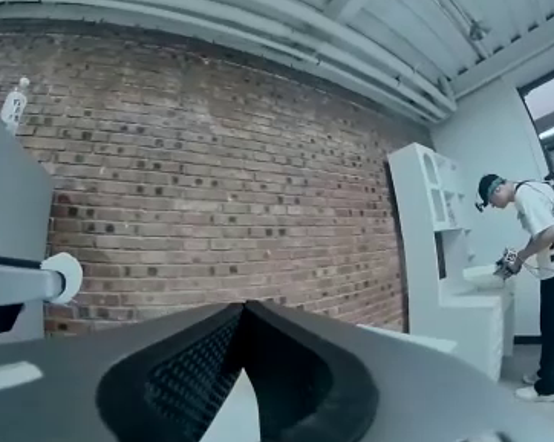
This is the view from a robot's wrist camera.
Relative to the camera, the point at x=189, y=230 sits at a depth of 969 millimeters.
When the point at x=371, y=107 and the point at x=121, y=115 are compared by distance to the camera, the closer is the point at x=121, y=115.
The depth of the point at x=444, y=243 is 1945 millimeters.
